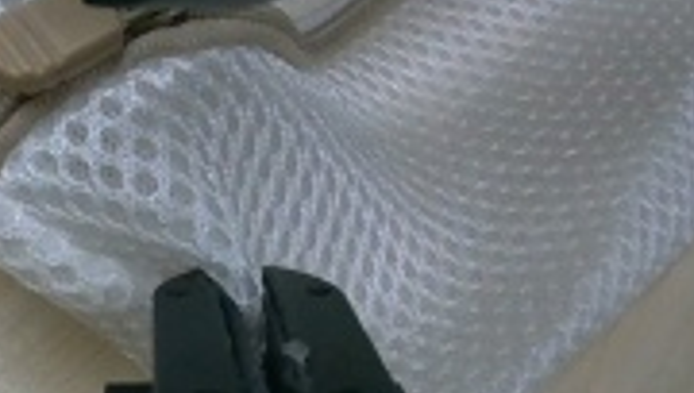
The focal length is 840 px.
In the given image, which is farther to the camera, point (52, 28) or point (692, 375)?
point (692, 375)

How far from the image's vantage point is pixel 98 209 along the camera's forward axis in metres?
0.093

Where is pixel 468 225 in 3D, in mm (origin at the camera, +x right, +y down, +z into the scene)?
(17, 5, 130)

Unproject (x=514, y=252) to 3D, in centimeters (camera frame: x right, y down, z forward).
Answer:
(2.4, 0.9, 13.1)

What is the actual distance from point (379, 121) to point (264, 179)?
1.25 inches

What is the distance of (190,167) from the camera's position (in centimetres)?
9.7

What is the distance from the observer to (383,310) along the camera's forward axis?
0.115 m

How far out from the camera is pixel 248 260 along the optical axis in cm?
9.9

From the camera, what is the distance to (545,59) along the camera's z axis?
0.153m

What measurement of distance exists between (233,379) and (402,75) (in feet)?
0.284

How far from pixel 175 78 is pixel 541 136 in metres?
0.068

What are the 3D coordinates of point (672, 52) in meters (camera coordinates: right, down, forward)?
(0.057, -0.025, 0.169)

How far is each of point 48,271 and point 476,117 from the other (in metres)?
0.076

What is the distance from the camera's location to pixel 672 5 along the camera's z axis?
17.3 cm

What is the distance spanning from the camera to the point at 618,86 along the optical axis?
0.506ft

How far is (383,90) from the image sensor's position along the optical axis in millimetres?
143

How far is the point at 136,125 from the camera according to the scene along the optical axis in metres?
0.095

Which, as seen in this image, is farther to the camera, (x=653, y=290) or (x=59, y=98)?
(x=653, y=290)

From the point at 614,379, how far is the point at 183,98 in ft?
0.296

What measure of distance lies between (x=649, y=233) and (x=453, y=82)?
3.9cm

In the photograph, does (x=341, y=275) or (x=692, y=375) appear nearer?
(x=341, y=275)

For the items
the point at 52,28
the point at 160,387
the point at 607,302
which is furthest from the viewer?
the point at 607,302

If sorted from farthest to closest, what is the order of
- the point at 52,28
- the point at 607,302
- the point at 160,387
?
the point at 607,302 → the point at 52,28 → the point at 160,387
